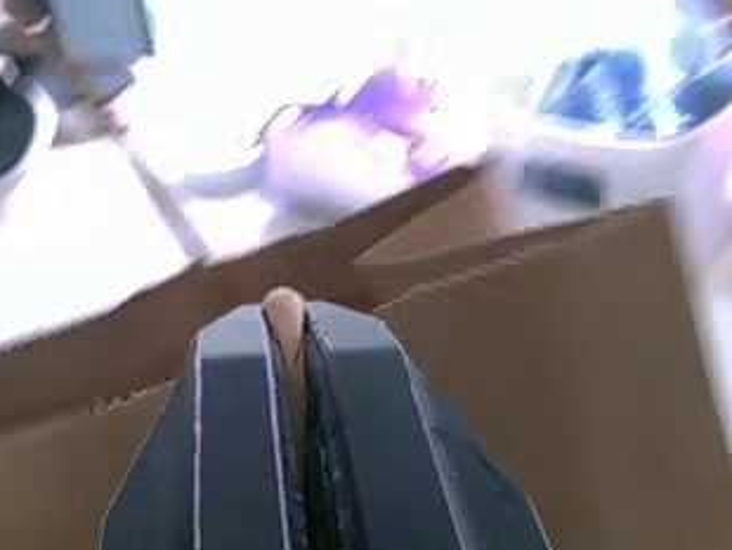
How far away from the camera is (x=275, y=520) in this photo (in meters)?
0.067

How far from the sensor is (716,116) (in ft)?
1.334

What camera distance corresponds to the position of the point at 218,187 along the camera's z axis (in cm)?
56.8

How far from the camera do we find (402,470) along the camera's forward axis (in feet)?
0.234

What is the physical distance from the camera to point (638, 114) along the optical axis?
40.5 centimetres

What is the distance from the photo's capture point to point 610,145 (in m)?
0.397

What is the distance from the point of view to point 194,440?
74mm

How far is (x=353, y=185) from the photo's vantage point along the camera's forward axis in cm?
51.6

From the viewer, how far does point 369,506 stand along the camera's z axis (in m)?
0.068
